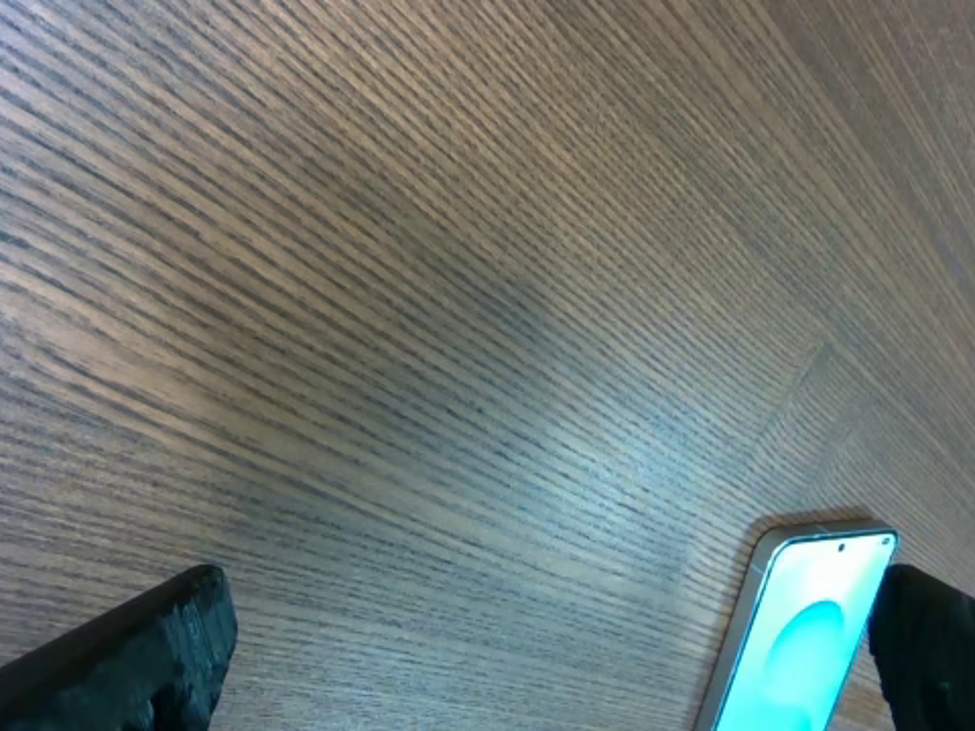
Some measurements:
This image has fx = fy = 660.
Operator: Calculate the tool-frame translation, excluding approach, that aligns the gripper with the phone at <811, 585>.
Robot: 8.5 centimetres right, 8.9 centimetres down.
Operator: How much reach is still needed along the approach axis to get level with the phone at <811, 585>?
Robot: 9.3 centimetres.
